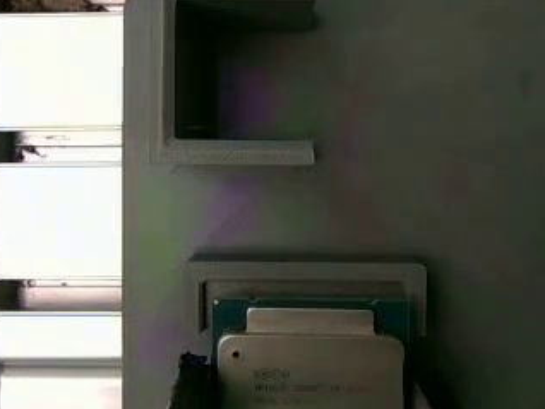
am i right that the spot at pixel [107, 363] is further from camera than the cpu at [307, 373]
Yes.
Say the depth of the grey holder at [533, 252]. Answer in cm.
Somewhere near 17.2 cm.
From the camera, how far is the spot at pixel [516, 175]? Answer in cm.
About 17.0 cm from the camera.
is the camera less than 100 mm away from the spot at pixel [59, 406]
No.
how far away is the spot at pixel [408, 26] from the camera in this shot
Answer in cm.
16.8 cm, roughly.
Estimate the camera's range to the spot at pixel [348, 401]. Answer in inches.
Maybe 6.0 in.
